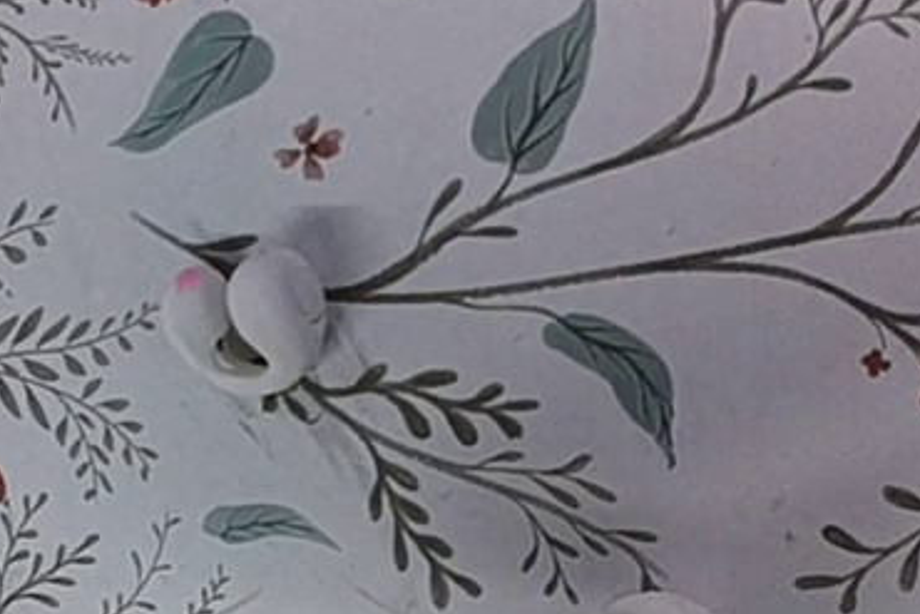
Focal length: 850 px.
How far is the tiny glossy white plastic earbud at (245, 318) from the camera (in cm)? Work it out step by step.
Physical size ~ 2.1 cm
Endpoints: (231, 271), (269, 395)
Size in pixels = sqrt((269 - 231)**2 + (395 - 271)**2) = 130 px
Depth = focal length * physical size / size in pixels = 850 * 2.1 / 130 = 13.7 cm
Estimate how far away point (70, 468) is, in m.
0.154
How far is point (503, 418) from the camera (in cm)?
12.9
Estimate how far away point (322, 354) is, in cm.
13.7
